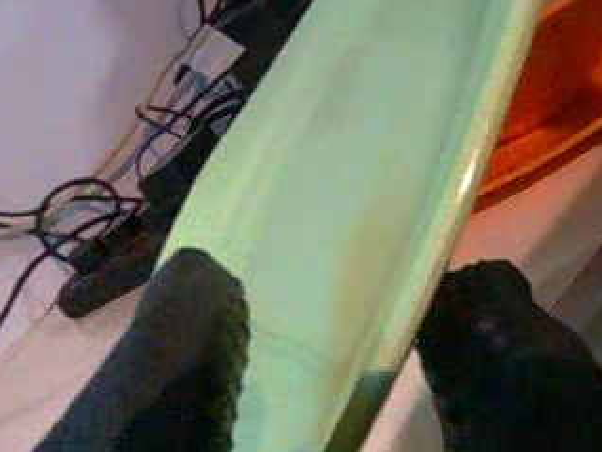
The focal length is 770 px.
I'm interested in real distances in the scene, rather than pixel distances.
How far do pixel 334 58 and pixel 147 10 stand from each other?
2.129 ft

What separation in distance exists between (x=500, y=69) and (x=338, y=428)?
4.2cm

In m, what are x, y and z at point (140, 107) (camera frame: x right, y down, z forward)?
(-0.165, -0.121, 0.782)

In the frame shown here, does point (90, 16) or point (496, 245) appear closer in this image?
point (496, 245)

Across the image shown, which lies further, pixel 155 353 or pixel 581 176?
pixel 581 176

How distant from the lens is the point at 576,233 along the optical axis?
0.29m

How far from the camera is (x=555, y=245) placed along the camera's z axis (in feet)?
0.95

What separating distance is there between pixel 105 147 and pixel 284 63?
0.57 meters

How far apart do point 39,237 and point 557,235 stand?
59.2cm

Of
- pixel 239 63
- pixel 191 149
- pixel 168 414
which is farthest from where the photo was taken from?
pixel 239 63

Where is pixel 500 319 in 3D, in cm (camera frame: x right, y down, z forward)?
(2.1, 1.0, 8.3)

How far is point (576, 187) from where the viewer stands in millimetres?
309

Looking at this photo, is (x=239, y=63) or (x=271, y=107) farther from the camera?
(x=239, y=63)

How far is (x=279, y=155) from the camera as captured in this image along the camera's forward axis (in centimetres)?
24.7

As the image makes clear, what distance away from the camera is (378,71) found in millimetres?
192

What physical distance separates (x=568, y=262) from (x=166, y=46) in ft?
2.10

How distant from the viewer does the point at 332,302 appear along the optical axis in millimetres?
154

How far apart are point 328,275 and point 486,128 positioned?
86 millimetres

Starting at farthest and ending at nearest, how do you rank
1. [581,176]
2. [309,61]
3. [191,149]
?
1. [191,149]
2. [581,176]
3. [309,61]

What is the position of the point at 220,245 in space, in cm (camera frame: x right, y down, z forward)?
(-2.8, 0.7, 26.5)

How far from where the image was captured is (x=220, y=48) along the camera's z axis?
2.311 feet

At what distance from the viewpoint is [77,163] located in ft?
2.59

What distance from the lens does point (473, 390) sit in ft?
0.27
